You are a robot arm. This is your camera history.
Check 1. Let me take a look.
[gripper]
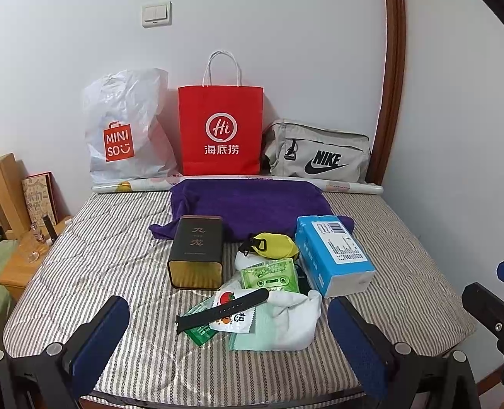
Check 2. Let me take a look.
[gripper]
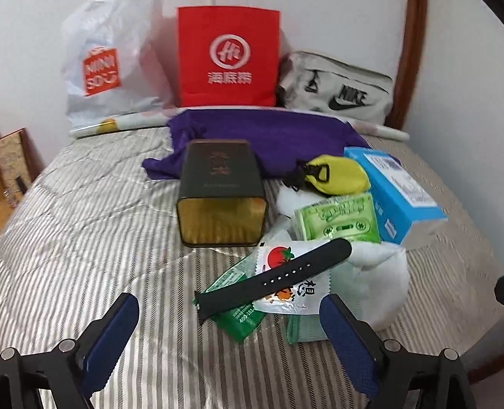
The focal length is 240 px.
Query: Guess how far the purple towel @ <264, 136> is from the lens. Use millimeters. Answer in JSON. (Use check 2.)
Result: {"estimate_mm": 443}
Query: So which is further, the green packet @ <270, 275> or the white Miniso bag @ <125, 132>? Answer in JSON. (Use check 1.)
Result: {"estimate": "white Miniso bag"}
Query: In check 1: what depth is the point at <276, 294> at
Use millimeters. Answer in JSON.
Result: {"estimate_mm": 284}
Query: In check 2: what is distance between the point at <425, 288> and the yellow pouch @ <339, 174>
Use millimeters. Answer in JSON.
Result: {"estimate_mm": 175}
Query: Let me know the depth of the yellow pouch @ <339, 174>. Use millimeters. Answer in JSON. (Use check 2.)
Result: {"estimate_mm": 218}
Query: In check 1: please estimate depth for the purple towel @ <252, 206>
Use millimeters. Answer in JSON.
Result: {"estimate_mm": 571}
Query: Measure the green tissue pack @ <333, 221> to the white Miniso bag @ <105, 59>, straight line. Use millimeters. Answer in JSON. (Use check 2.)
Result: {"estimate_mm": 496}
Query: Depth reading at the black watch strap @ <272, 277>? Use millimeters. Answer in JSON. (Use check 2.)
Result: {"estimate_mm": 183}
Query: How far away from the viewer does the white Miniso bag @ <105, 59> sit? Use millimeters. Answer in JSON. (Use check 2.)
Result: {"estimate_mm": 344}
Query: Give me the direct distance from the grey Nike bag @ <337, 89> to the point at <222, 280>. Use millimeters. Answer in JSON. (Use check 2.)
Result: {"estimate_mm": 537}
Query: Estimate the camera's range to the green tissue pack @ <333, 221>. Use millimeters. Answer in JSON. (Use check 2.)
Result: {"estimate_mm": 199}
